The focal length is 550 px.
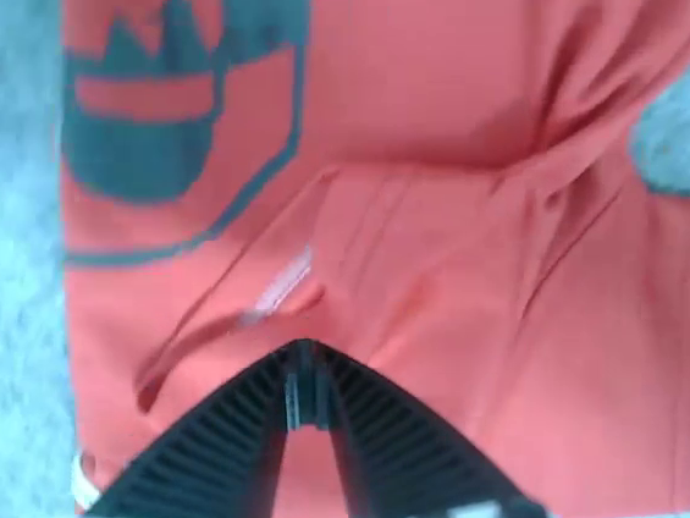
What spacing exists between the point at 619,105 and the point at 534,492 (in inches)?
5.13

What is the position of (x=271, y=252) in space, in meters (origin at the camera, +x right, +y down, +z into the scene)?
(-0.021, -0.002, 0.155)

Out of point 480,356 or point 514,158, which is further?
point 480,356

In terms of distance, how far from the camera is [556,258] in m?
0.157

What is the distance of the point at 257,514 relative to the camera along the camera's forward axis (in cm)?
9.2

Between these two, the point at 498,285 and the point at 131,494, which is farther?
the point at 498,285

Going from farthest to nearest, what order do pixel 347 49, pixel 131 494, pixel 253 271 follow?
1. pixel 253 271
2. pixel 347 49
3. pixel 131 494

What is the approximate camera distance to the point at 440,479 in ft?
0.284

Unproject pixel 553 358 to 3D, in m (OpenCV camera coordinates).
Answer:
(0.064, 0.031, 0.170)

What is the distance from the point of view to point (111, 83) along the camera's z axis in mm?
133

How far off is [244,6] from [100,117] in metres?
0.044

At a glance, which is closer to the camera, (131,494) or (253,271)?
(131,494)

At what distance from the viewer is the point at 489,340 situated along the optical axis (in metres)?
0.167

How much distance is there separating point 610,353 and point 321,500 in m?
0.107

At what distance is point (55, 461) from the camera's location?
0.186 metres

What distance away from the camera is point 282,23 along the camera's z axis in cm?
13.3

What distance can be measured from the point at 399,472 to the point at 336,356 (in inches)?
1.53

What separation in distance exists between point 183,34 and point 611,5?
101 millimetres

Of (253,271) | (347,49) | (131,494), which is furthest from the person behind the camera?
(253,271)

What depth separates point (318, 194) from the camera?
149 mm

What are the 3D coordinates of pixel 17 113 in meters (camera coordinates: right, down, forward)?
(-0.084, -0.037, 0.142)

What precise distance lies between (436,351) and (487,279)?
0.028 metres

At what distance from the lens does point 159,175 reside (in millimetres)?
142
